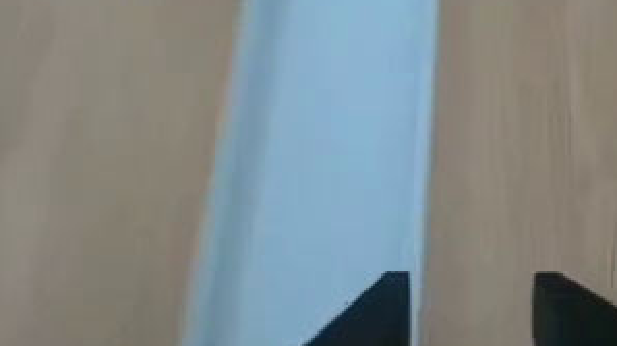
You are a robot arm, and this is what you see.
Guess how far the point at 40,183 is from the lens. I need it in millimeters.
188
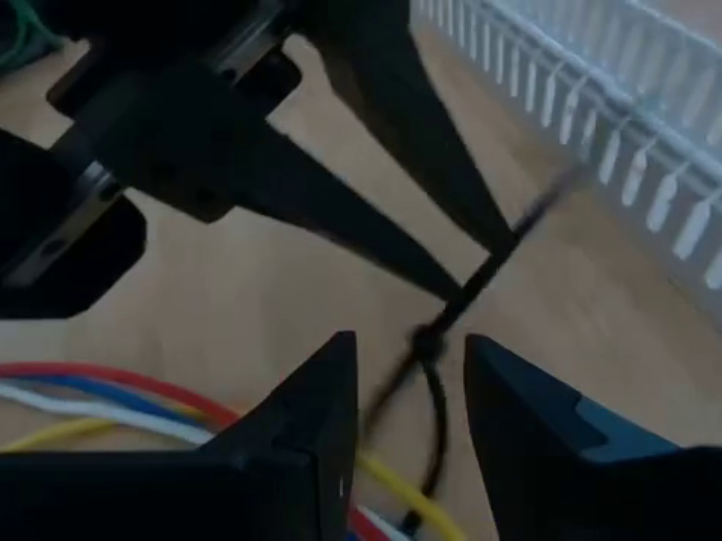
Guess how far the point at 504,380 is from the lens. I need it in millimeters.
79
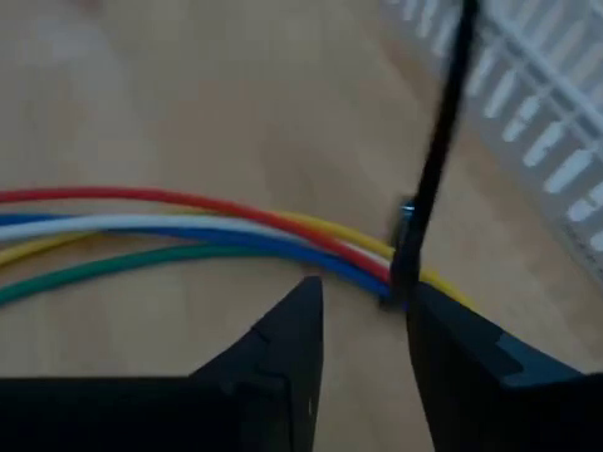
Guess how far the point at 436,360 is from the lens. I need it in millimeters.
79
